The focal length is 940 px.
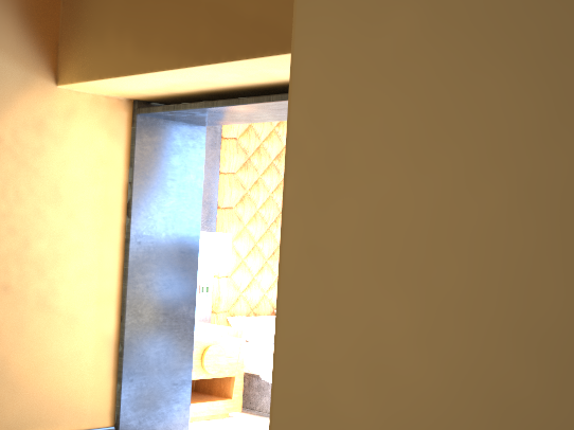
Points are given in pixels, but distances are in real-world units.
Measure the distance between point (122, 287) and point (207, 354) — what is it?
139 centimetres

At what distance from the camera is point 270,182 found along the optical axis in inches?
325

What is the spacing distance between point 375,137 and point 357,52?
0.07 metres

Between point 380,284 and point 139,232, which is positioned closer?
point 380,284

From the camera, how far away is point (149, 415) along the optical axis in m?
5.81

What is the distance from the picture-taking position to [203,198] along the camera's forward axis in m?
7.73

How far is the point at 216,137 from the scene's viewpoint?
7822mm

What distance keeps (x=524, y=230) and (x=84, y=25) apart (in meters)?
4.80

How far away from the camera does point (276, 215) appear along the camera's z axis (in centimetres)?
834

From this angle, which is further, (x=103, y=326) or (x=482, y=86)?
(x=103, y=326)

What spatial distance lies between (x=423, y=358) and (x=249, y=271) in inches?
292

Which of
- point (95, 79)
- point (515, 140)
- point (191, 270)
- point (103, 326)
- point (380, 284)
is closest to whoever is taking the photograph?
point (515, 140)

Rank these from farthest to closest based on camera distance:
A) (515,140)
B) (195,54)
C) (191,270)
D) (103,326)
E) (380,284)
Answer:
(191,270), (103,326), (195,54), (380,284), (515,140)

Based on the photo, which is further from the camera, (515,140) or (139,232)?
(139,232)

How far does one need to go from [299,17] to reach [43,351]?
188 inches

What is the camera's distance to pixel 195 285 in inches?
239

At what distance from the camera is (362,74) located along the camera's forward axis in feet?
2.54

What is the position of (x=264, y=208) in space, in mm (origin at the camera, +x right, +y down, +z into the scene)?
(-202, -59, 8224)

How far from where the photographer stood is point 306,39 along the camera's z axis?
0.82 m

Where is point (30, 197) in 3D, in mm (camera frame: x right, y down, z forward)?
(-1441, -99, 5194)

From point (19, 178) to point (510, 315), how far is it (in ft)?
15.7

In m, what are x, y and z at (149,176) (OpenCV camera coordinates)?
(-0.85, -0.24, 5.78)

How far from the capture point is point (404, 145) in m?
0.74
